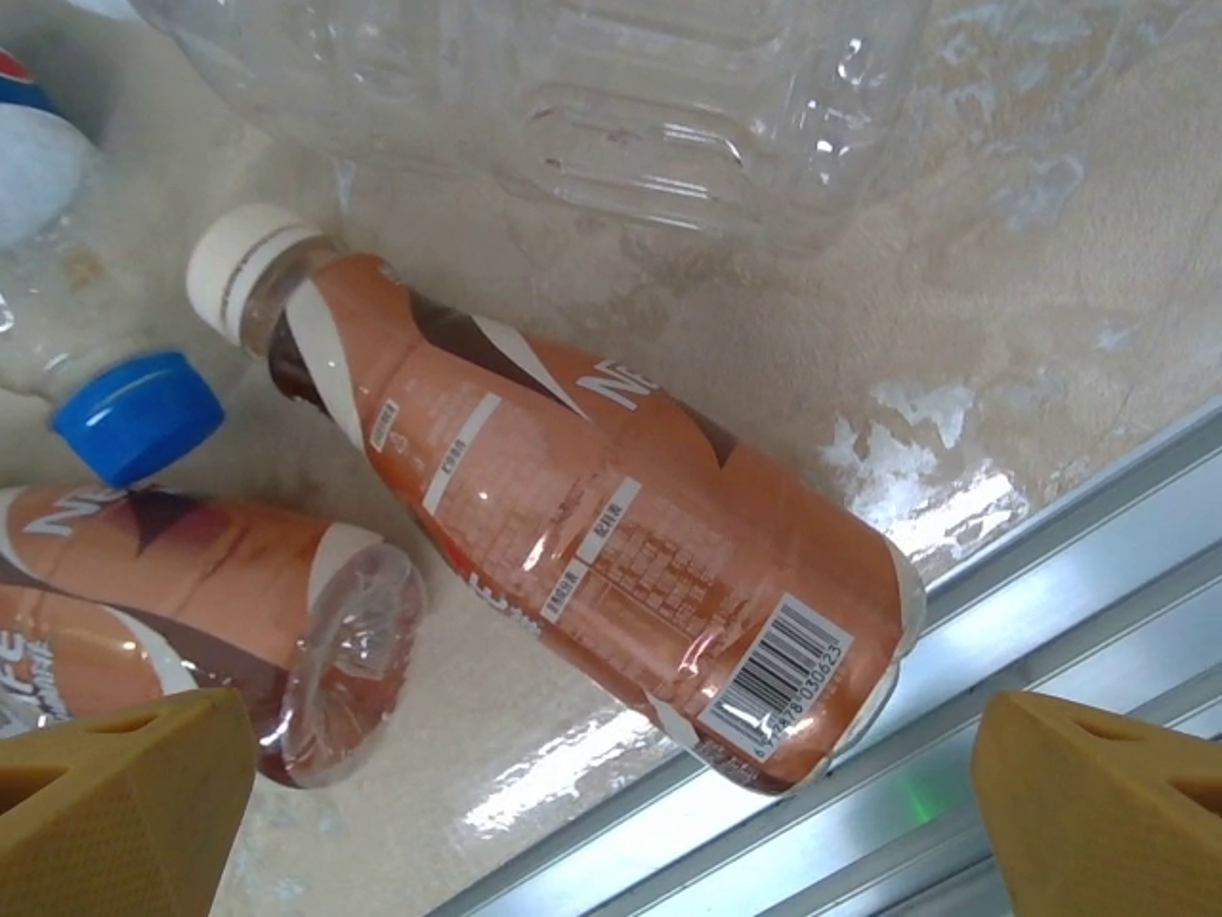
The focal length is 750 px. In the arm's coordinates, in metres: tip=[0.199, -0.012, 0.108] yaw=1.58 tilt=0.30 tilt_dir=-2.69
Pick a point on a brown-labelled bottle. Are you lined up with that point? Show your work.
Brown-labelled bottle: pixel (592, 545)
Going straight down, the gripper lands at: (641, 608)
Gap right in the image: about -0.009 m
Gap up in the image: about 0.011 m
Image right, in the arm's axes = (cos(yaw), sin(yaw)) = (cos(1.58), sin(1.58)) = (-0.009, 1.000)
Image up, in the arm's axes = (-sin(yaw), cos(yaw)) = (-1.000, -0.009)
Move = gap right * image right + gap up * image up = -0.009 * (-0.009, 1.000) + 0.011 * (-1.000, -0.009) = (-0.011, -0.009) m
New position = tip + move = (0.199, -0.012) + (-0.011, -0.009) = (0.188, -0.021) m
Distance to move = sqrt((-0.011)^2 + (-0.009)^2) = 0.014 m
Lined up (within 0.02 m)? 0.014 < 0.02, so yes
